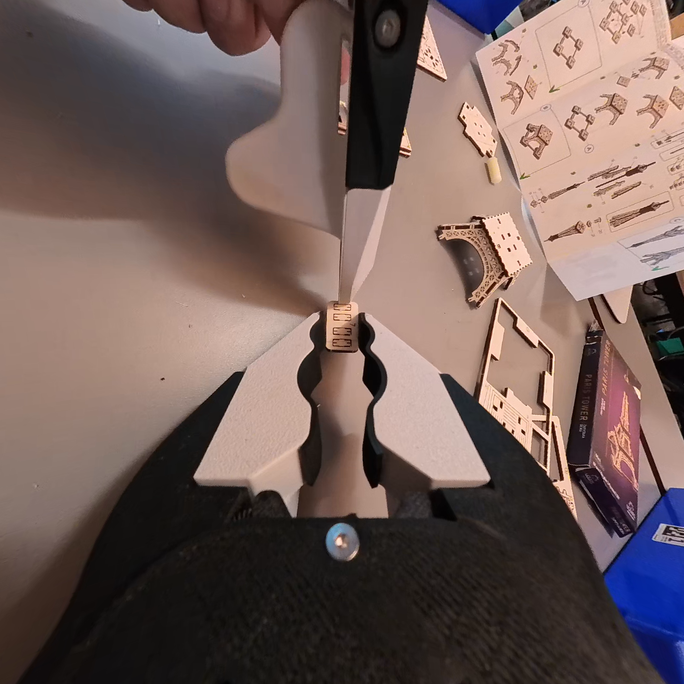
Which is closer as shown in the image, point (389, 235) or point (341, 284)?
point (341, 284)

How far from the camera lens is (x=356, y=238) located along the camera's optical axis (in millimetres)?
111

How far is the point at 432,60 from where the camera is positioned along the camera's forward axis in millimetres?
285

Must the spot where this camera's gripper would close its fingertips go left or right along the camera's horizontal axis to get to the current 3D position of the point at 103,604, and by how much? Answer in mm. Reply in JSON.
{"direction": "left", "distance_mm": 38}

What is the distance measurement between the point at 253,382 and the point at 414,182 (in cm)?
21.5

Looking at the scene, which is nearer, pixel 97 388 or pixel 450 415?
pixel 450 415

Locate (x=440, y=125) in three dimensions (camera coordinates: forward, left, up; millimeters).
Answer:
(270, -93, 203)

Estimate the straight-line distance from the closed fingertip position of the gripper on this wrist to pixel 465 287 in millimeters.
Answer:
131

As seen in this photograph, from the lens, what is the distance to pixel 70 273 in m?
0.104

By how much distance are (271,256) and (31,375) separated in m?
0.101

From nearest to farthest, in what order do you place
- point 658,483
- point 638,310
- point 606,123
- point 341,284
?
point 341,284
point 606,123
point 658,483
point 638,310

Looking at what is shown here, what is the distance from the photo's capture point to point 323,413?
5.65 inches

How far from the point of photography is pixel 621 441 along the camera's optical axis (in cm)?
27.7

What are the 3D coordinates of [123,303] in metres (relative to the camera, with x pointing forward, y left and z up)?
(0.111, 0.084, 0.015)

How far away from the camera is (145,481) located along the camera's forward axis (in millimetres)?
62

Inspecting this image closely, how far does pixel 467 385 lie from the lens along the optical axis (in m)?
0.206

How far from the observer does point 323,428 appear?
142 millimetres

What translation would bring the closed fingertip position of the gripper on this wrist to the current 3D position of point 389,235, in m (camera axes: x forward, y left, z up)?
(0.046, -0.033, 0.059)

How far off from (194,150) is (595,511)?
40.4 cm

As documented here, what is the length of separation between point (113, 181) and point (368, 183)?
0.351 ft

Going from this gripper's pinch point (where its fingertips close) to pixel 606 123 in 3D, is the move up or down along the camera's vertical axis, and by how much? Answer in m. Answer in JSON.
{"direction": "up", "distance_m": 0.213}

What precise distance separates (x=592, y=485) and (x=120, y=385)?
0.339 meters

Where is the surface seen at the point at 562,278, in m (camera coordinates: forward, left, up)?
(0.297, -0.228, 0.066)

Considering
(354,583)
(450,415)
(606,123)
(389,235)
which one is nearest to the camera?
(354,583)

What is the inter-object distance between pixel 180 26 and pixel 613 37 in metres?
0.439

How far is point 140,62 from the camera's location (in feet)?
0.442

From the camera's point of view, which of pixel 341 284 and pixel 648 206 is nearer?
pixel 341 284
